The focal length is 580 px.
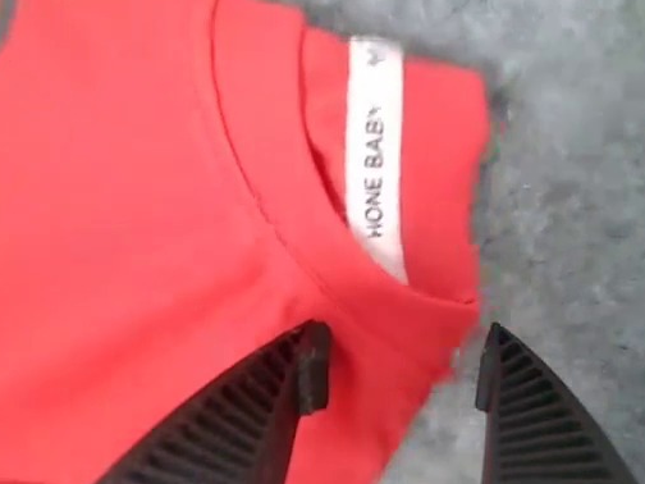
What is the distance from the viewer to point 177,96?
0.128 metres

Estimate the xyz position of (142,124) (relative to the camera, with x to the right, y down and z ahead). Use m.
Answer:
(-0.039, -0.025, 0.128)

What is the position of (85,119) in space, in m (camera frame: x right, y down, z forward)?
(-0.051, -0.026, 0.129)

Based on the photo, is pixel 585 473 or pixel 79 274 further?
pixel 79 274

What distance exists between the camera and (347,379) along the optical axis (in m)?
0.134

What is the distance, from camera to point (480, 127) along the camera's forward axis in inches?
4.93

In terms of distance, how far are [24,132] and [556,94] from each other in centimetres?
12.0

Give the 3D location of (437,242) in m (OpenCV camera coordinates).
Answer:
(0.026, 0.000, 0.129)

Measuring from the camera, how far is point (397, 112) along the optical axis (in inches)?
4.89

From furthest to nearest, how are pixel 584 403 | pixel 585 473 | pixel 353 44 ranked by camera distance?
pixel 584 403 → pixel 353 44 → pixel 585 473

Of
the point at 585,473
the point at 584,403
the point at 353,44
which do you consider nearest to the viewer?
the point at 585,473

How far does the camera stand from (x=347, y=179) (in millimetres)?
127

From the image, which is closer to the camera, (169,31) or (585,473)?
(585,473)

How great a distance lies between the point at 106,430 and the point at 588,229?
12.5 centimetres

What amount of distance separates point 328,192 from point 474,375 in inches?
2.38

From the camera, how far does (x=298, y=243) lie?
0.425ft

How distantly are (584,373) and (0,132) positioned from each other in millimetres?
148

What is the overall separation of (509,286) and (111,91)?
10.2 centimetres

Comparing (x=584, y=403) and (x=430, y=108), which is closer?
(x=430, y=108)

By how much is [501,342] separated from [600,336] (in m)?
0.039

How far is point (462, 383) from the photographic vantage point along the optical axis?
0.144 m

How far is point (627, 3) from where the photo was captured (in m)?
0.133

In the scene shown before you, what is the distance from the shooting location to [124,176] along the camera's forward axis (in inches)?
5.10
